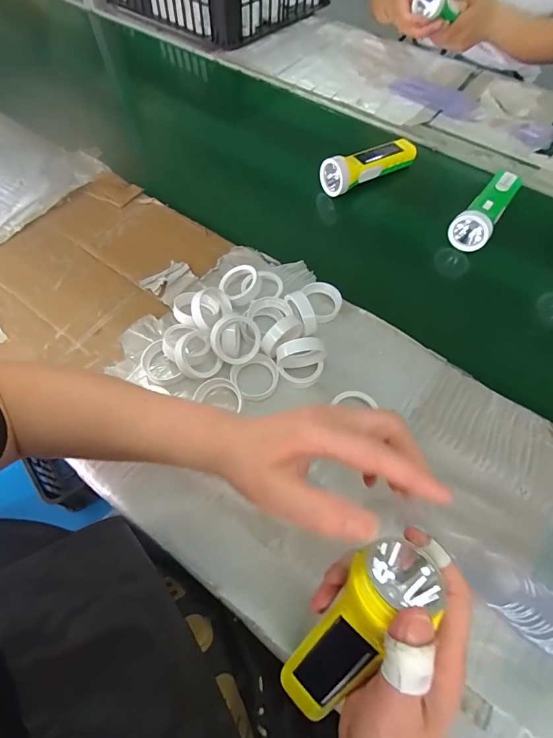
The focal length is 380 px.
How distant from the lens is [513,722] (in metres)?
0.29

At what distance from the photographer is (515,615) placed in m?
0.32

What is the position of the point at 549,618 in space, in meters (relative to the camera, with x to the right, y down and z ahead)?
(0.229, 0.209, 0.317)

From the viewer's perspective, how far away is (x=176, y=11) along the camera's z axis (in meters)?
0.84

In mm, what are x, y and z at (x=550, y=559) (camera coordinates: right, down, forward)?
(250, 174, 345)

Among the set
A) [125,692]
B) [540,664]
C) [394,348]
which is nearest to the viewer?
[125,692]

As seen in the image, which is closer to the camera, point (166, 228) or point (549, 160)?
point (166, 228)

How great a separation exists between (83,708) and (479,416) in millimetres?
403

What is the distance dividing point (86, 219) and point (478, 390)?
0.57m

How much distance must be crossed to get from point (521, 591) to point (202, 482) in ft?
0.98

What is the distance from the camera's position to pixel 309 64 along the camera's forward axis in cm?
79.4

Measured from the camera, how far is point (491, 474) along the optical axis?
1.245 feet

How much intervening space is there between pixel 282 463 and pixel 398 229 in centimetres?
55.8

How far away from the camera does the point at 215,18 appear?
78.2 centimetres

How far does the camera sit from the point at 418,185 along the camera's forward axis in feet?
2.13

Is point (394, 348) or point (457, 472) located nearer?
point (457, 472)

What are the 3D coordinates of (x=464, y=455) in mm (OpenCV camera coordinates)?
(194, 89, 388)

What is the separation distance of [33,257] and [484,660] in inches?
26.26

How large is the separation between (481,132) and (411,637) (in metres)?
0.81

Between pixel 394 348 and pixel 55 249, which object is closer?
pixel 394 348

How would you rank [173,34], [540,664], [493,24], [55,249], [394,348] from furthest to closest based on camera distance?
[173,34]
[493,24]
[55,249]
[394,348]
[540,664]

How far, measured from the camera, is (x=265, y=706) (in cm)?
34.2

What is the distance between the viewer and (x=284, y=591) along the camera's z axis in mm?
332
